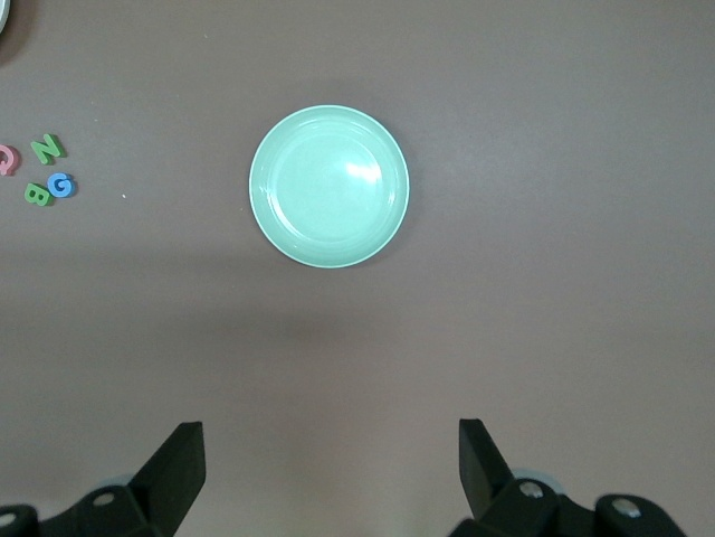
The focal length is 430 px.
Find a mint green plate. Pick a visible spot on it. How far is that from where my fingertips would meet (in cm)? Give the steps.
Where the fingertips would meet: pixel (331, 427), depth: about 16.4 cm
Mint green plate: pixel (329, 184), depth: about 55.4 cm
Forward = object depth - fingertip depth = 55.4 - 16.4 = 39.0 cm
Right of the fingertips: about -2.9 cm
Down from the fingertips: about -17.0 cm
Distance = sqrt(forward^2 + right^2 + down^2) = sqrt(39.0^2 + (-2.9)^2 + (-17.0)^2) = 42.6 cm
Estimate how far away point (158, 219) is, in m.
0.575
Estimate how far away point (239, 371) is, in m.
0.606
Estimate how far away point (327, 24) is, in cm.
52.6
